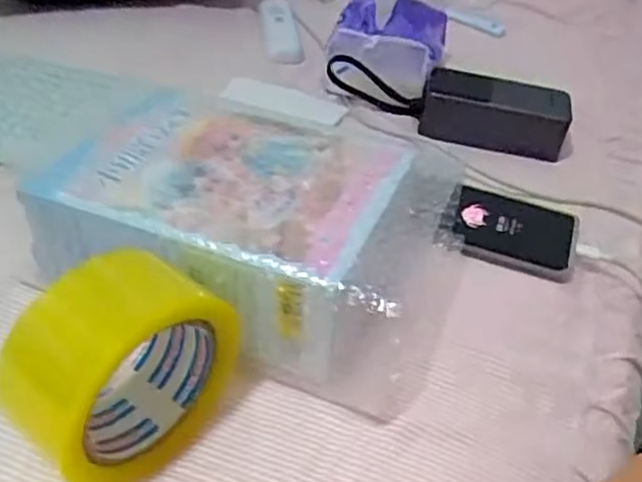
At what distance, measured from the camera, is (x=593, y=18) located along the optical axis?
82.8 cm

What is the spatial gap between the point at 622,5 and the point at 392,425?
2.245ft

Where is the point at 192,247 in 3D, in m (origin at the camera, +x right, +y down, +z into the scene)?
(-0.070, 0.004, 0.371)

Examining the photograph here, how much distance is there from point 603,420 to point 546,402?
0.040 meters

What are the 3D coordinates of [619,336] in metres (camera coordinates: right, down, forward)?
(0.213, 0.068, 0.482)

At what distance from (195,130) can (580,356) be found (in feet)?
0.981

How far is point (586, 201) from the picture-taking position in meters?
0.577

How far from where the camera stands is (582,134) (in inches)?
25.99

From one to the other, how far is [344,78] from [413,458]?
387 mm

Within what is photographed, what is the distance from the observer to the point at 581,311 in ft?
1.597

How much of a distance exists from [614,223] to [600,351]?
14.9 cm

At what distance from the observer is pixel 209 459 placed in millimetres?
359

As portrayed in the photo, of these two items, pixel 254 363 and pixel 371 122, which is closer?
pixel 254 363

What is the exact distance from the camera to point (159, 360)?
0.384 metres

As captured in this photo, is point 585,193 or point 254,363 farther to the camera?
point 585,193

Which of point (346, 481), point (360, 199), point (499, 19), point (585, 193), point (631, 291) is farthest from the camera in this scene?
point (499, 19)

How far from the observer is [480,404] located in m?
0.401

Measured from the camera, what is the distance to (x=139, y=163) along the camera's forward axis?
42.4 centimetres

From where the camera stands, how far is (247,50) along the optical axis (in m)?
0.839

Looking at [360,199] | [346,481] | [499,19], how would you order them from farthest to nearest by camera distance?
[499,19]
[360,199]
[346,481]

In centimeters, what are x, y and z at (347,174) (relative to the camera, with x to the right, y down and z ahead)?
(1.7, -4.1, 42.5)

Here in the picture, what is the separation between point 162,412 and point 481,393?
0.613 feet

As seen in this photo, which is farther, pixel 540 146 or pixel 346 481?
pixel 540 146
